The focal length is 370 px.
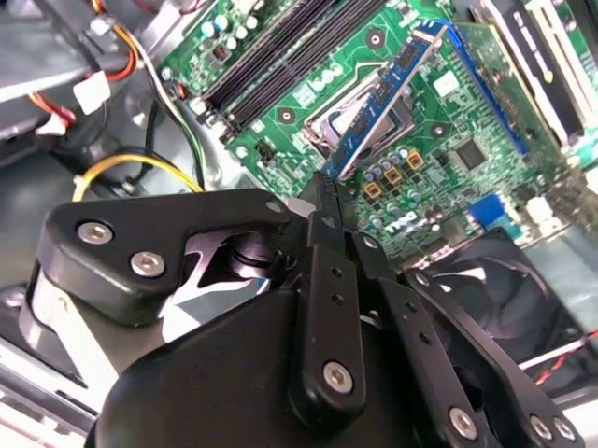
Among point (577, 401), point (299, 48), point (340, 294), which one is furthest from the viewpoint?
point (299, 48)

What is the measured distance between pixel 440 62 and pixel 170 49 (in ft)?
0.586

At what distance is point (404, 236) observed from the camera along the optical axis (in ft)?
0.989

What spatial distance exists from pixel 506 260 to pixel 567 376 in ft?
0.223

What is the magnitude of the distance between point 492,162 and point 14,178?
0.350 m

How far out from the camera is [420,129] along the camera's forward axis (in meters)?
0.257

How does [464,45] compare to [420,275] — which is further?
[464,45]

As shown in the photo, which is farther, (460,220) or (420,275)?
(460,220)

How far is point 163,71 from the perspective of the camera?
0.813 feet

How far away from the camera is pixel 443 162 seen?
0.266m

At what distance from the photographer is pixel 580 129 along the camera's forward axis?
0.181m

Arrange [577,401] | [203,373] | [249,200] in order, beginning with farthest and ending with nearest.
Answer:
1. [577,401]
2. [249,200]
3. [203,373]

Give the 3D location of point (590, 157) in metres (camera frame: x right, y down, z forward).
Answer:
(0.206, -0.045, 0.257)

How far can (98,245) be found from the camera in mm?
72

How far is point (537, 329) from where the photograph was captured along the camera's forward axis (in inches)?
6.79

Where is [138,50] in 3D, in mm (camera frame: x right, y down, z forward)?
(-101, -108, 232)

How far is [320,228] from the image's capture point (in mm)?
121

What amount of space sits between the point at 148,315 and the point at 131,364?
0.49 inches

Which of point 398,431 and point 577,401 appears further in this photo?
point 577,401

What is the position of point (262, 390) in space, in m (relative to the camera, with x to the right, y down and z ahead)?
(-0.006, 0.030, 0.064)

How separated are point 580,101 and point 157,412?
0.281m

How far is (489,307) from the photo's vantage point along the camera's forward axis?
7.87 inches

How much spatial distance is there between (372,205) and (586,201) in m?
0.134
